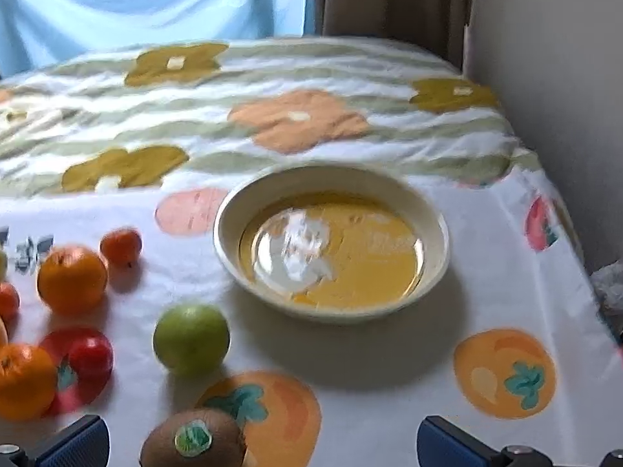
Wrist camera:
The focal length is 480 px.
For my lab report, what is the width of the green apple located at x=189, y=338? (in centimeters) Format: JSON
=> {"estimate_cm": 5.3}
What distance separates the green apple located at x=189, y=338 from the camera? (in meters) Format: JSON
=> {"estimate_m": 0.316}
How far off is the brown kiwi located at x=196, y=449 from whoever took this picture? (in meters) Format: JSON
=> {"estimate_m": 0.273}
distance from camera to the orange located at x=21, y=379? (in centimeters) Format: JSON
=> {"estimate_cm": 30.2}
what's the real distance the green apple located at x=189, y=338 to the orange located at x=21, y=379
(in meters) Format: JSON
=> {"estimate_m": 0.123}
